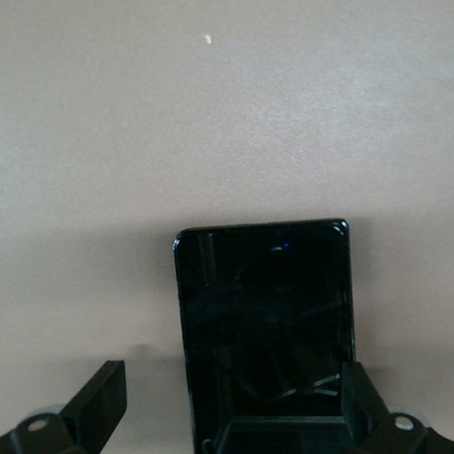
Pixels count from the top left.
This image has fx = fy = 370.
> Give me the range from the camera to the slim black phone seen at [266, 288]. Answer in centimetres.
14.7 cm.
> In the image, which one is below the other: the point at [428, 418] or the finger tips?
The point at [428, 418].
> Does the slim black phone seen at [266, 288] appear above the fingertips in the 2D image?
Yes.
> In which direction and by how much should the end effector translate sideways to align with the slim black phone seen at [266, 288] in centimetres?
Right 1.4 cm.
